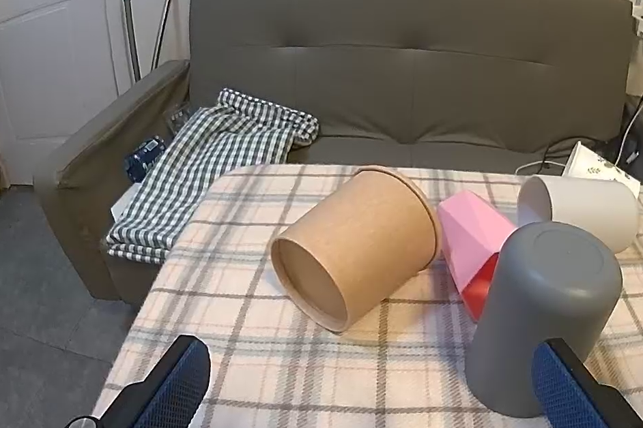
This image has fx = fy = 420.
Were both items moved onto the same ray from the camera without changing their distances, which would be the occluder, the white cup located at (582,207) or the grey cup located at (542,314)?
The grey cup
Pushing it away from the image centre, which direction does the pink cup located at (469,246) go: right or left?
Right
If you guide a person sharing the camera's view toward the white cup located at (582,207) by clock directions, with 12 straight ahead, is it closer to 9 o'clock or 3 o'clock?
3 o'clock
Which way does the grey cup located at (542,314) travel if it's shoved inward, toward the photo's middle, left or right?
Left
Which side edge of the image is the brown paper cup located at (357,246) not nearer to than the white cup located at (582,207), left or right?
Right
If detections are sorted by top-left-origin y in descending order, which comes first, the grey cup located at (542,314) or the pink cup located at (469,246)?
The grey cup
